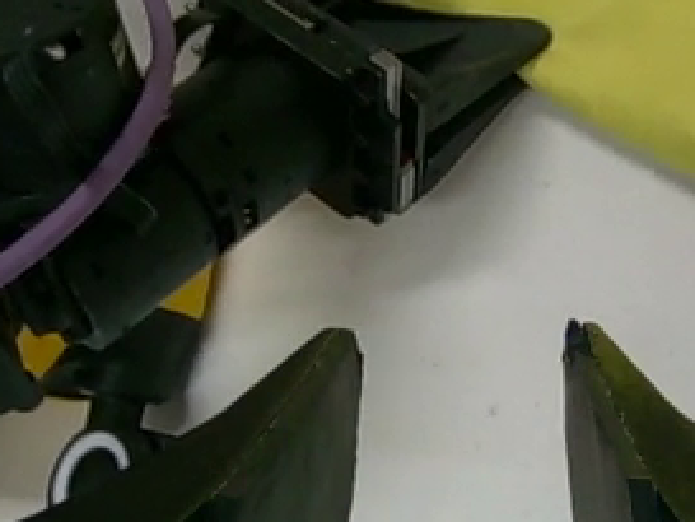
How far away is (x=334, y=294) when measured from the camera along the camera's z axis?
0.456m

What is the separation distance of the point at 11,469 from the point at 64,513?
1.797ft

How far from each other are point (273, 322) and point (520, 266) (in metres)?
0.139

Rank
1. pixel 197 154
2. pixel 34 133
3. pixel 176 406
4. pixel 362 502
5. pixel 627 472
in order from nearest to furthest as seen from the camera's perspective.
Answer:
pixel 627 472, pixel 34 133, pixel 197 154, pixel 362 502, pixel 176 406

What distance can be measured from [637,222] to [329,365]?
25.3 cm

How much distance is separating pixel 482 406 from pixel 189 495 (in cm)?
30.3

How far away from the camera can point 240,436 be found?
10.4 cm

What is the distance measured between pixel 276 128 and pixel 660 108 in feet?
0.430

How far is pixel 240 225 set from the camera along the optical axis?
1.127ft

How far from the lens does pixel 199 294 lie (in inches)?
19.81

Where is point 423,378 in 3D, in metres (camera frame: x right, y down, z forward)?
(0.031, 0.047, 0.408)

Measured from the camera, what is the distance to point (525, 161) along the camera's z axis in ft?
1.312

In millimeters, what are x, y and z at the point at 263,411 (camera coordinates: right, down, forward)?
(-9, 16, 112)

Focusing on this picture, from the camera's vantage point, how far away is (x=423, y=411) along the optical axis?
1.322 feet

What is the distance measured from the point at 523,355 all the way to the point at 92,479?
20.3 cm

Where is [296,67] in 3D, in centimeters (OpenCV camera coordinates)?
(-1.7, -6.6, 34.8)

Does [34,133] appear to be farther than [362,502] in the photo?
No

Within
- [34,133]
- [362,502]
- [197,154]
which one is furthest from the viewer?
[362,502]

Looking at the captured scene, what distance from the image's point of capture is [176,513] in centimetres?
8.5

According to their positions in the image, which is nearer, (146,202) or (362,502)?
(146,202)

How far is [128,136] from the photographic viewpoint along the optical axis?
0.291m

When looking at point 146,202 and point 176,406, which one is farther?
point 176,406

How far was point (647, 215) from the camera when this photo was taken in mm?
353
